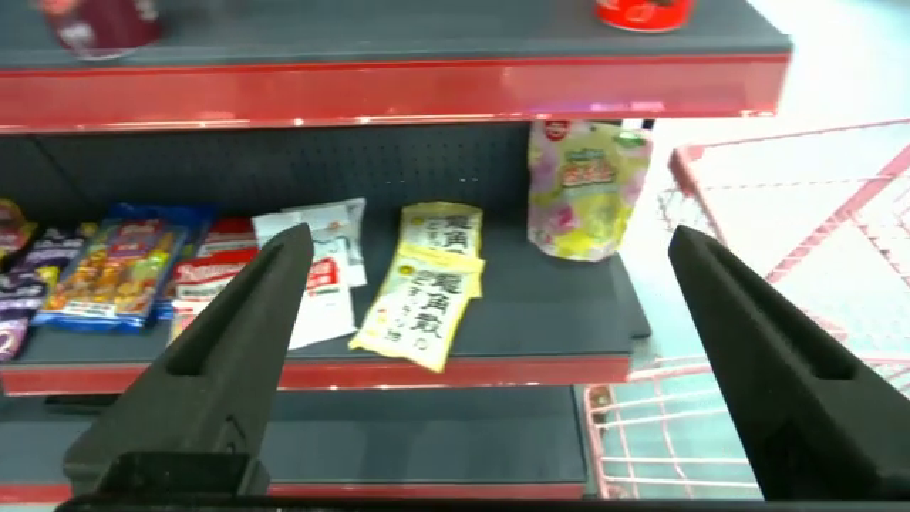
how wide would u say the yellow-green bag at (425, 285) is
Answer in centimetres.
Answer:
12.0 cm
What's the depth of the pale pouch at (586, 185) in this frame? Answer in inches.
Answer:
26.3 in
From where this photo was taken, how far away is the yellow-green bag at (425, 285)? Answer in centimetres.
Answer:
67.5 cm
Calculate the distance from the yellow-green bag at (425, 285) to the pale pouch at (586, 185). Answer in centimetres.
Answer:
27.1 cm
